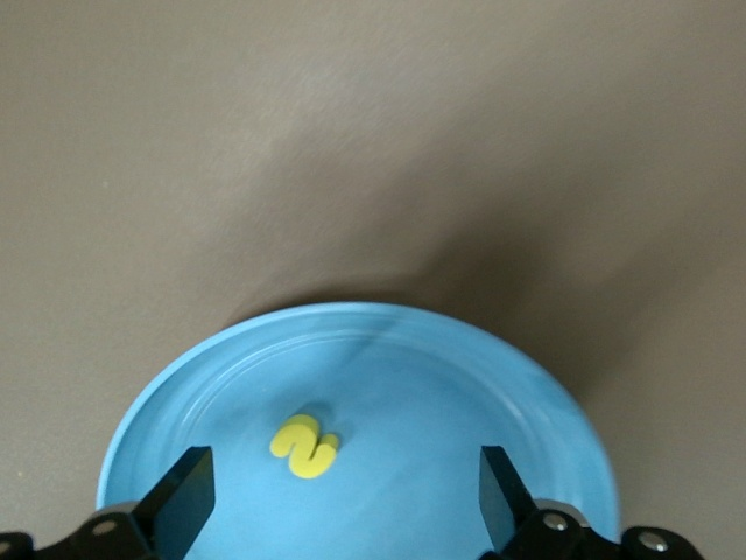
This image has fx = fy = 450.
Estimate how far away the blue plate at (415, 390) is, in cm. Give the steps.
Real size ≈ 17.0 cm
Opposite edges: (115, 431), (593, 431)
Size in pixels = 593 − 115 = 478 px
Distance = focal length × real size / size in pixels = 450 × 17.0 / 478 = 16.0 cm
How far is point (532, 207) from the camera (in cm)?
16.7
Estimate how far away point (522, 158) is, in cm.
16.3
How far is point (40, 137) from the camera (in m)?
0.162
